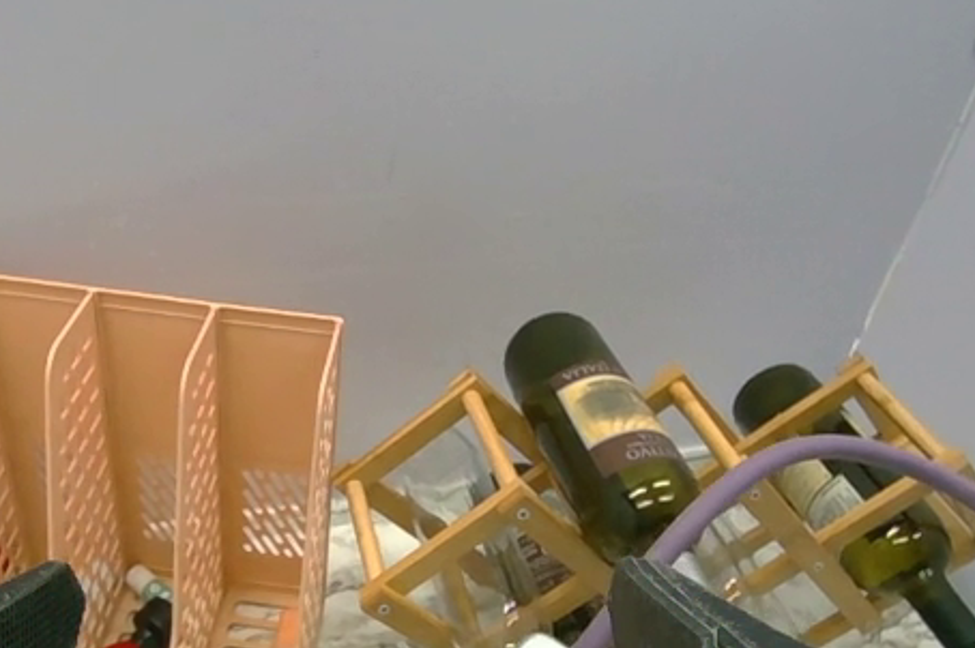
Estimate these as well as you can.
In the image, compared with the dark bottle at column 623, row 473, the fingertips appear lower.
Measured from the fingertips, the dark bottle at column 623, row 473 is 0.415 m away.
